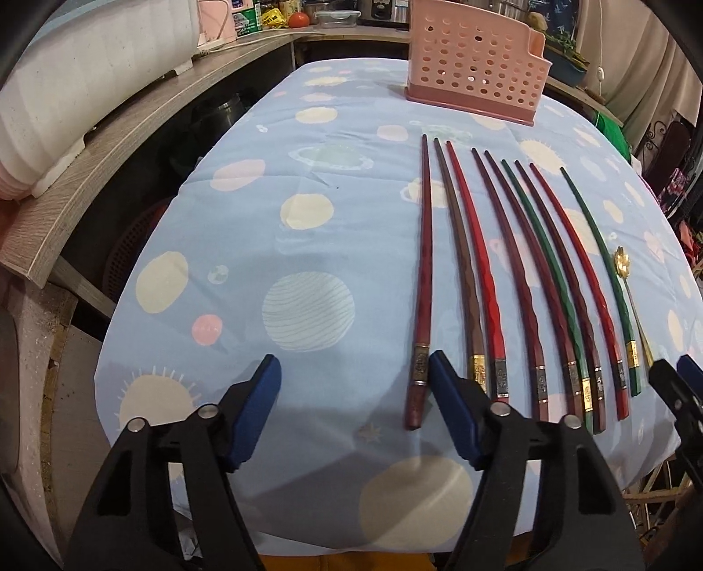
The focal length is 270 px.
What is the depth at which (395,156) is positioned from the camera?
0.204 meters

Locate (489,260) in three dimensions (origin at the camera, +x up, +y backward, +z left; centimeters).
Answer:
(1.5, -15.1, -8.4)

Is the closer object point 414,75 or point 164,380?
point 164,380

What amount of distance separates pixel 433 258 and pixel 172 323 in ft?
0.520

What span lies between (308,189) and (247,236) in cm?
5.6

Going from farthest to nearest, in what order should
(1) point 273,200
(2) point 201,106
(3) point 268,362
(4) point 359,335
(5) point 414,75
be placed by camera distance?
(2) point 201,106, (5) point 414,75, (1) point 273,200, (4) point 359,335, (3) point 268,362

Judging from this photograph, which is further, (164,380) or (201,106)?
(201,106)

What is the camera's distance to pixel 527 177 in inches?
7.66

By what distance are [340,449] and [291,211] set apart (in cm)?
14.5

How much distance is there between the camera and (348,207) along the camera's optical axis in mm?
173

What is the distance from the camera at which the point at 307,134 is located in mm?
226

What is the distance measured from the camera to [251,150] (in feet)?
0.712

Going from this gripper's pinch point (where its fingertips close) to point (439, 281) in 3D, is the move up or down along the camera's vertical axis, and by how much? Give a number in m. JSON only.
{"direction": "up", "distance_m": 0.037}

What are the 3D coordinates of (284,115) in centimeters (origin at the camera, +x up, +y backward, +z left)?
(18.9, -25.3, 7.6)

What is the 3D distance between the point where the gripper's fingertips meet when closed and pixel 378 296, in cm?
3.4

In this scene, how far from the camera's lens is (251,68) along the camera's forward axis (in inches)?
18.17

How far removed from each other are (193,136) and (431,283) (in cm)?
59.9

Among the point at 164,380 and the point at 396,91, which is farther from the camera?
the point at 396,91

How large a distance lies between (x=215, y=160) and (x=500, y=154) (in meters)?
0.275

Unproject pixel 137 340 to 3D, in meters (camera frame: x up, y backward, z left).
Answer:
(-0.034, -0.126, 0.133)

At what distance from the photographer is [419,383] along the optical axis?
11.5 cm

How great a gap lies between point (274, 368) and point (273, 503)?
65mm

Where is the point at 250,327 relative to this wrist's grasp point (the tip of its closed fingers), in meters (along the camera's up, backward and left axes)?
(0.013, -0.002, 0.053)

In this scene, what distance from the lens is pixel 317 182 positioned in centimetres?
18.7

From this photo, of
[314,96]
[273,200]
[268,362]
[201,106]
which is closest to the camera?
[268,362]

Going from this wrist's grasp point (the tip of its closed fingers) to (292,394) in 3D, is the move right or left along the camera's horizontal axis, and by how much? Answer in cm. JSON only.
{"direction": "left", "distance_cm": 2.7}

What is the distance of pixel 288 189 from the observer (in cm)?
18.4
